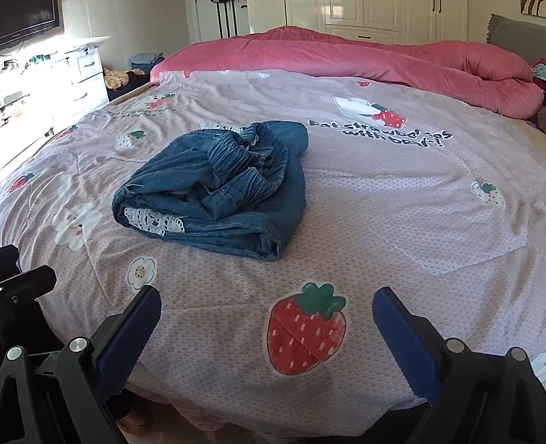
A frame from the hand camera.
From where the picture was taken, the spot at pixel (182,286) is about 0.21 m away.
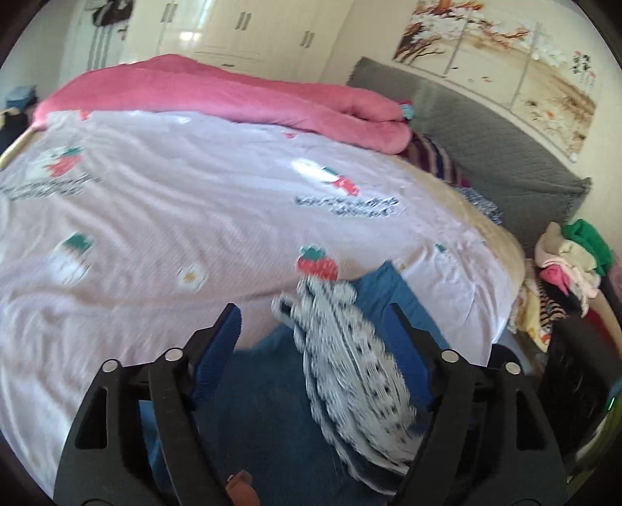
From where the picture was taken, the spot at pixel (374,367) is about 0.16 m away.
